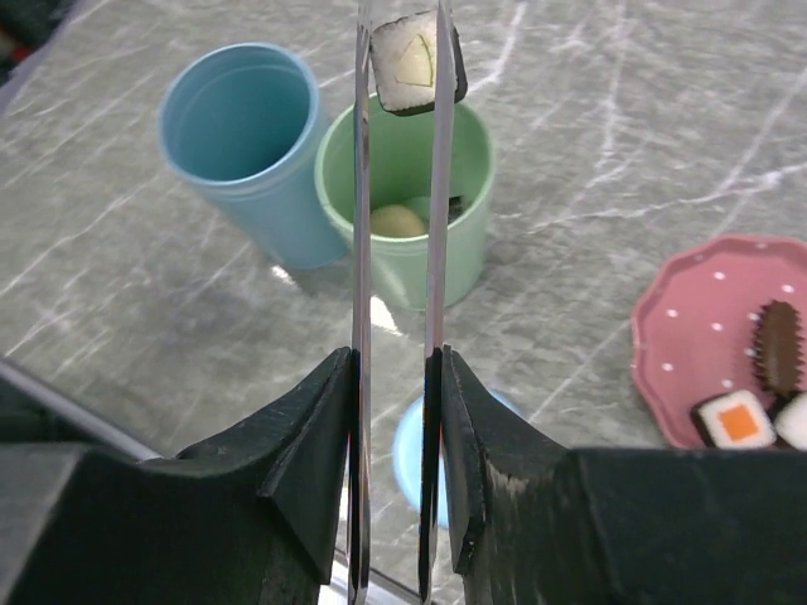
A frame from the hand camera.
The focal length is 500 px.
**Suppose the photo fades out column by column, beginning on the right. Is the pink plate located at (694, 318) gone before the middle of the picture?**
yes

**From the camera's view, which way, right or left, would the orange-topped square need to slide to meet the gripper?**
left

